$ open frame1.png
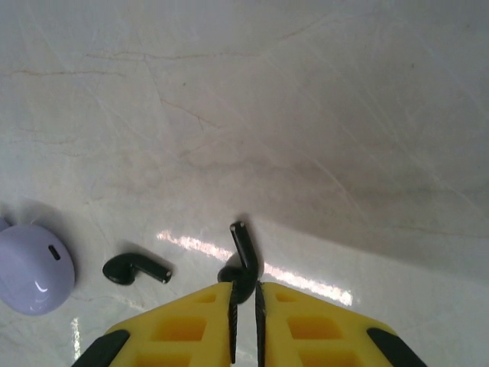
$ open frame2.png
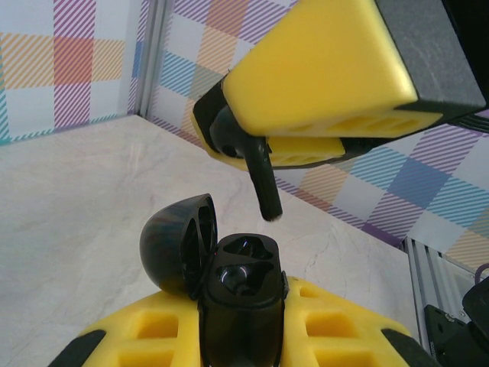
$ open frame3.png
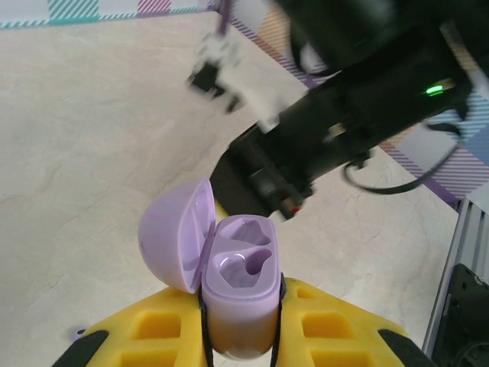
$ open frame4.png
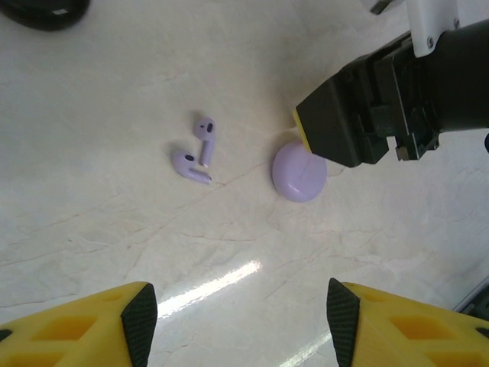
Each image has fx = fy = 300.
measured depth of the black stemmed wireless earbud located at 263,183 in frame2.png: 7.6 cm
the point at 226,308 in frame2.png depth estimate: 6.5 cm
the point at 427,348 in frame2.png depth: 41.4 cm
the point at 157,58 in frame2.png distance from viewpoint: 75.0 cm
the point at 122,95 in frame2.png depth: 74.8 cm
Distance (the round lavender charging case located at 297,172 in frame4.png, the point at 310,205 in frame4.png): 4.5 cm
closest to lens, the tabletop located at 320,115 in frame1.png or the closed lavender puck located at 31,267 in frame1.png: the tabletop
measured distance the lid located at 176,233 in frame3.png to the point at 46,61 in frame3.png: 48.7 cm
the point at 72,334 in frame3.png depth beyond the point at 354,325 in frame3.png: 18.8 cm
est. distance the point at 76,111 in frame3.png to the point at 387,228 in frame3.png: 49.2 cm
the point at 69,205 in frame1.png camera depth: 15.1 cm
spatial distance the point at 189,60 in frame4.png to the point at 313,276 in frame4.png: 20.5 cm
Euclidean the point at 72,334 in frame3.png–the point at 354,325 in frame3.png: 26.9 cm
